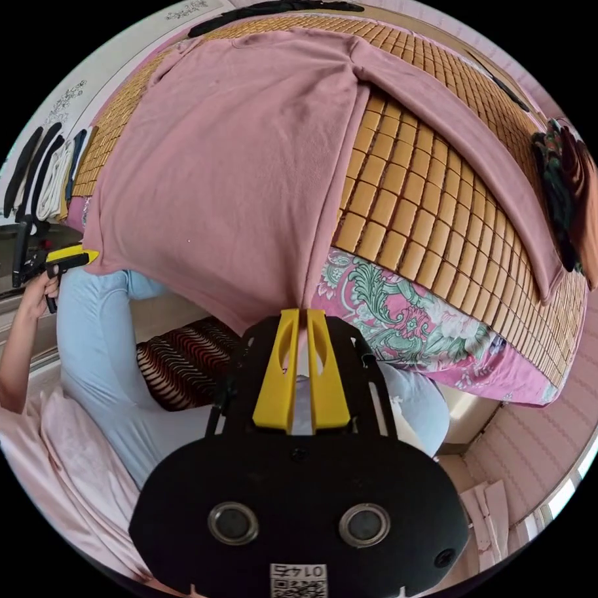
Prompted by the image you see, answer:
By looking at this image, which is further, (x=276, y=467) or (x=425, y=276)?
(x=425, y=276)

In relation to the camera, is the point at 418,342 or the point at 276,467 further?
the point at 418,342

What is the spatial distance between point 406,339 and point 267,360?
17.2 centimetres

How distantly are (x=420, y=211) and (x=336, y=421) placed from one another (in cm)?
19.7

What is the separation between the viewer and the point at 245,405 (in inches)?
2.37

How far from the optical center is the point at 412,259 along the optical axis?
0.526ft

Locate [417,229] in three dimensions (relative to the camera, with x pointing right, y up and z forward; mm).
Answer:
(118, 71, 155)

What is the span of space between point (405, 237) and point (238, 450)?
0.660 ft

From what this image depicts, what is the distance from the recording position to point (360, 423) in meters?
0.05

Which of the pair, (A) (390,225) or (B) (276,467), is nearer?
(B) (276,467)

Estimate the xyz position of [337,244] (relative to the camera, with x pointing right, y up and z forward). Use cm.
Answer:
(3.7, 5.3, 17.1)

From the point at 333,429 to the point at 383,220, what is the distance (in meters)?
0.18

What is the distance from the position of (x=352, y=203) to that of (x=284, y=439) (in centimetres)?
18.7

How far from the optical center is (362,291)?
0.17 metres

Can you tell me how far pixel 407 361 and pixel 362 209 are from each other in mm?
181

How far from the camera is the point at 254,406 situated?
60mm

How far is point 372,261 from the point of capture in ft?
0.56

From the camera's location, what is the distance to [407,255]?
0.530ft

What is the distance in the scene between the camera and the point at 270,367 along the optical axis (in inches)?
3.00

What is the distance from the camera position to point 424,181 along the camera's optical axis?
0.484ft

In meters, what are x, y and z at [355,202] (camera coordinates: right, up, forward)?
(0.054, 0.094, 0.161)
